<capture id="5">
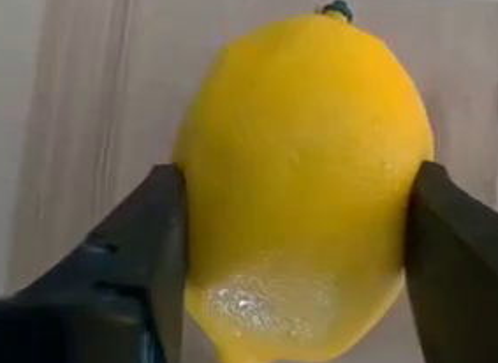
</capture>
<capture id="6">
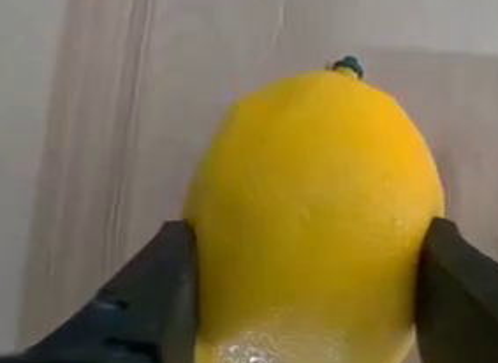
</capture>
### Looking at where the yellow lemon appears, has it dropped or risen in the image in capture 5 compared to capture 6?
Risen

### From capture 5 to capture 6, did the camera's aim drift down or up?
Up

